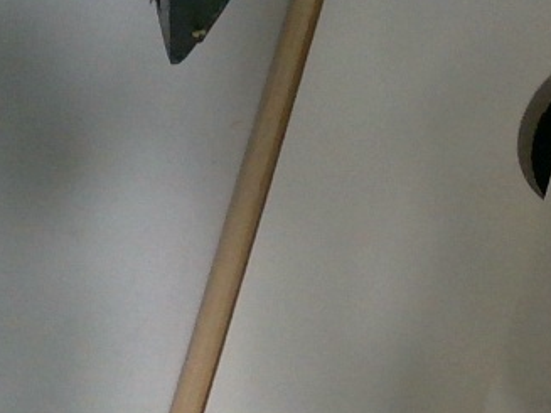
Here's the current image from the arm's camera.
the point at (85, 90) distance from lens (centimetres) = 19.4
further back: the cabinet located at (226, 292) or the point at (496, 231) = cabinet located at (226, 292)
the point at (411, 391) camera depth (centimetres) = 16.7
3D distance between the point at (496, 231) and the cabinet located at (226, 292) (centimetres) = 9.7
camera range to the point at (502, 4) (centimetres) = 18.4
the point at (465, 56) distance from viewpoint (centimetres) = 18.8
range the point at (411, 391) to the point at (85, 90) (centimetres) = 12.2
